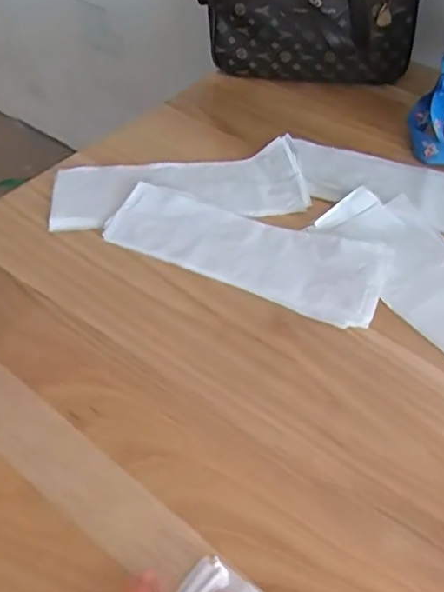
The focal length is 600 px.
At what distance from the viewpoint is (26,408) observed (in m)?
0.452

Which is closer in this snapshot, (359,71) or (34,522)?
(34,522)

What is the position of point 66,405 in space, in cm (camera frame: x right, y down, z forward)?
(-11.5, 8.1, 45.3)

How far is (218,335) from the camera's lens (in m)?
0.486

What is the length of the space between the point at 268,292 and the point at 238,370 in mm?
86

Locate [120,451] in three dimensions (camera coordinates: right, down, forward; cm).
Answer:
(-7.2, 11.1, 43.3)

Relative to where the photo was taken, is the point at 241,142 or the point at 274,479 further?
the point at 241,142

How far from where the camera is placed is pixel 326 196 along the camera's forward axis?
1.940ft

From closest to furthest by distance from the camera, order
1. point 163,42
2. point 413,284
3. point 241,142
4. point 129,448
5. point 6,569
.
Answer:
1. point 6,569
2. point 129,448
3. point 413,284
4. point 241,142
5. point 163,42

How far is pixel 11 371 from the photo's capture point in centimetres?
47.5

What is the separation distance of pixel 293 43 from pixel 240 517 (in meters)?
0.545

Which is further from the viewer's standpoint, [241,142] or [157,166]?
[241,142]

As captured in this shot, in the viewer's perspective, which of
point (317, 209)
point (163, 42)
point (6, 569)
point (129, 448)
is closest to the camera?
point (6, 569)

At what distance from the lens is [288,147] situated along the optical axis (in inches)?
23.85

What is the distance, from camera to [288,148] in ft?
1.986

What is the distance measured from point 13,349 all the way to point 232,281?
0.188 m

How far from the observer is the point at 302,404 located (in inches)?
17.56

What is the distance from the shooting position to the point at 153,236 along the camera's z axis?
55.8cm

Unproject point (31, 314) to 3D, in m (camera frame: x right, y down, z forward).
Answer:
(-0.159, 0.015, 0.515)

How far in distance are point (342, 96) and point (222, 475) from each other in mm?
500

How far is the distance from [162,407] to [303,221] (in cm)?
23.4

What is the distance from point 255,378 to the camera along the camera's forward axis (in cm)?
46.0

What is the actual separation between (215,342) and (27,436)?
0.154 m
